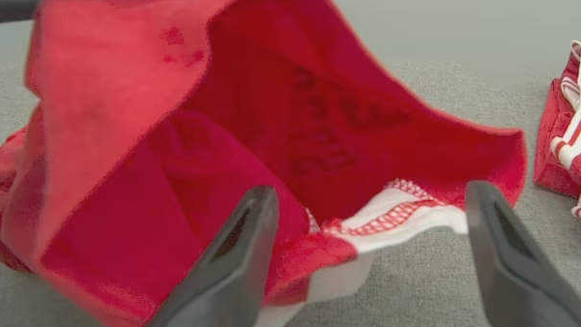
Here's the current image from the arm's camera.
Find the difference in distance from the camera, the point at (445, 23) versus the point at (110, 85). (in centimetres)
=> I'd say 60.9 cm.
Let me know the depth of the point at (80, 101). (in centimetres)
=> That's 10.1 cm.
Which is at less depth: the point at (66, 11) or the point at (508, 292)?
=> Going with the point at (508, 292).
The point at (256, 228): less than 21 cm from camera? Answer yes or no.
=> Yes.
